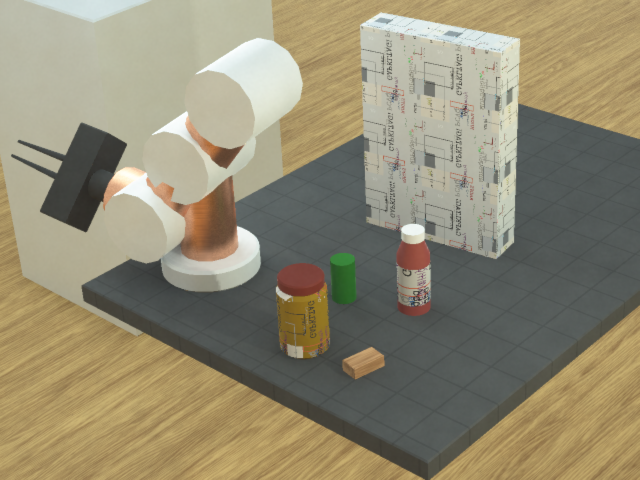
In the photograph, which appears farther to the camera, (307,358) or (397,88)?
(397,88)

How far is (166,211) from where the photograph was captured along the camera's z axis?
1.81 m

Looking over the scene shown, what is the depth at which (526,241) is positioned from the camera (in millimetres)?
1932

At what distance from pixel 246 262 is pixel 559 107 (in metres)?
2.43

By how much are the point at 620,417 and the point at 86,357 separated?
1.20 metres

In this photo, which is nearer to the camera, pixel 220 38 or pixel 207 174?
pixel 207 174

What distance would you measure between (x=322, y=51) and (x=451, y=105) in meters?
2.80

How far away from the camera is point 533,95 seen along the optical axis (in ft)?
13.71

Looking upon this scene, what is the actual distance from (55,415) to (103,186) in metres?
1.10

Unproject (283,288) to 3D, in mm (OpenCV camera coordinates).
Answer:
(-45, 60, 1655)

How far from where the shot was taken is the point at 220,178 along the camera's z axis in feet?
5.85

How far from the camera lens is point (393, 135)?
1.90 metres

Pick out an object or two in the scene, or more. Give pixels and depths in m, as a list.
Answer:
- jar (302,311): 1.658 m
- block (363,363): 1.659 m

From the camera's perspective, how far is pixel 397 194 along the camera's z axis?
194.2 centimetres

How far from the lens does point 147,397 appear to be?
2.90 meters

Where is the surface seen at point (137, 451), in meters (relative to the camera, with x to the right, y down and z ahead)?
(-0.376, 0.436, 2.741)

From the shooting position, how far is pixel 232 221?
185.2cm

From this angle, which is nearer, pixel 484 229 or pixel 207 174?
pixel 207 174
